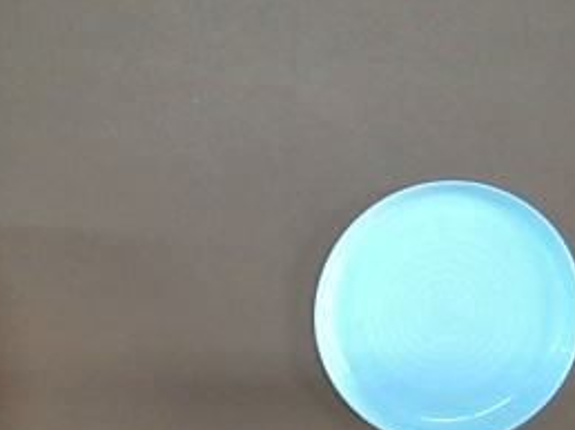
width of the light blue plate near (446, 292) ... 7.3in
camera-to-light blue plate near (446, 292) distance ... 23.7in
